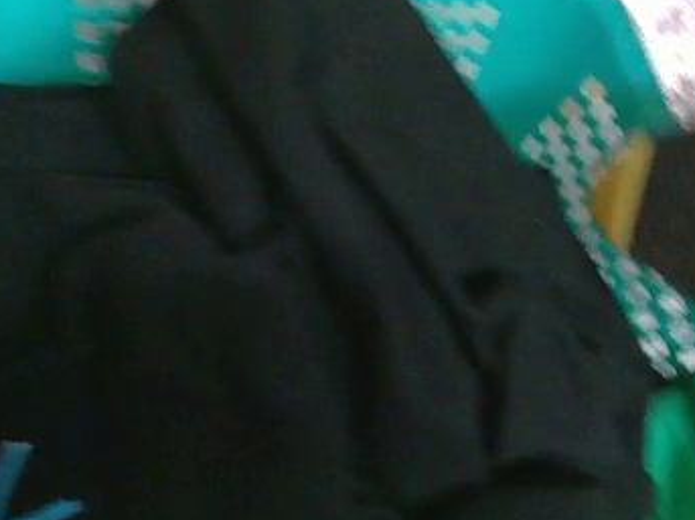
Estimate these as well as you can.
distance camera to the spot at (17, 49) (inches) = 11
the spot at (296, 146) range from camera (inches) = 8
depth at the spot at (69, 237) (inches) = 8
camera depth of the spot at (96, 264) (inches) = 8
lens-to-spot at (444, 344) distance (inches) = 8
